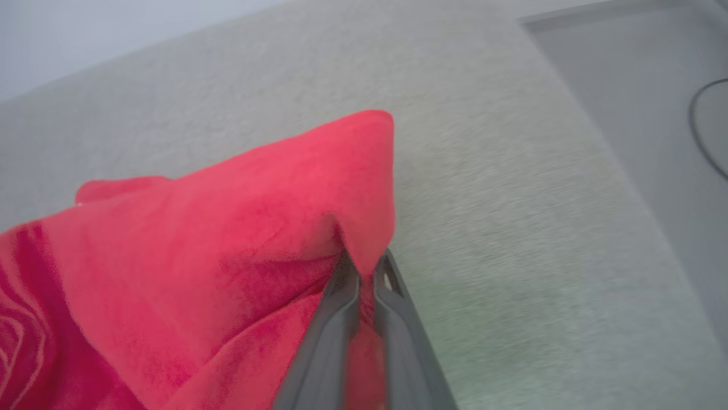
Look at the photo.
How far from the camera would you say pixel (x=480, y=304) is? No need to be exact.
15 centimetres

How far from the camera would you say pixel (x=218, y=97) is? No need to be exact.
23 centimetres

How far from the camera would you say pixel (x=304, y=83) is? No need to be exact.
23 centimetres

